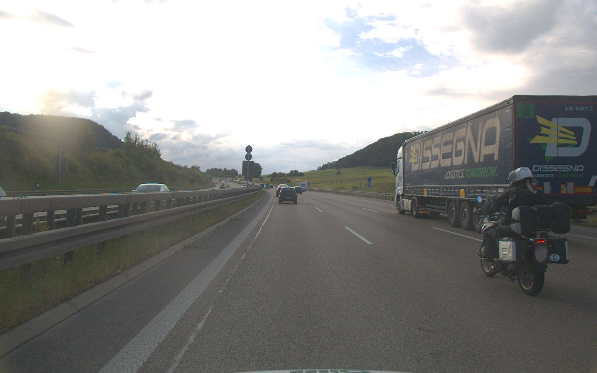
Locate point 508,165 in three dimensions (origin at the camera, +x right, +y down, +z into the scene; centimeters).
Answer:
(606, -51, 1484)

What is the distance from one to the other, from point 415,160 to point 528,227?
19.1 metres

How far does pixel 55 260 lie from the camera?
772 centimetres

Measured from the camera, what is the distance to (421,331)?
542cm

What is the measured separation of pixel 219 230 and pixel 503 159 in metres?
9.39

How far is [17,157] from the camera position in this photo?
5112cm

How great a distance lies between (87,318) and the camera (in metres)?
5.72

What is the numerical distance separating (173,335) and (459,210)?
15.9 m

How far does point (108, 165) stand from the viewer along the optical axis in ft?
252

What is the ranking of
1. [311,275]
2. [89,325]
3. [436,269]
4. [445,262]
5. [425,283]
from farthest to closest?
[445,262], [436,269], [311,275], [425,283], [89,325]

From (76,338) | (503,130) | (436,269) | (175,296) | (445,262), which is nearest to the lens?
(76,338)

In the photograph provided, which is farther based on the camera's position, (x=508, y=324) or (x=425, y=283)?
(x=425, y=283)

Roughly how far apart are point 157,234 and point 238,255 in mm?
2994

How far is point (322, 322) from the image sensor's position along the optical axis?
576 cm

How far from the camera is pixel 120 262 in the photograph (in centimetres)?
862

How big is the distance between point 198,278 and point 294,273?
1.72 m

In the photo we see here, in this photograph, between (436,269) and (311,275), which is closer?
(311,275)

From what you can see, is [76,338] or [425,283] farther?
[425,283]

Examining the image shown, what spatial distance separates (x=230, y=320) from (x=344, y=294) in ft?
6.90

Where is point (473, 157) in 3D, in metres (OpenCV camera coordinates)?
(5.99, -0.88, 17.69)

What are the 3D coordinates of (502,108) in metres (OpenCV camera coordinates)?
(6.07, -2.18, 15.27)

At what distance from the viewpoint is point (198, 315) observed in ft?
19.9

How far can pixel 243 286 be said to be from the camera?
25.8 feet
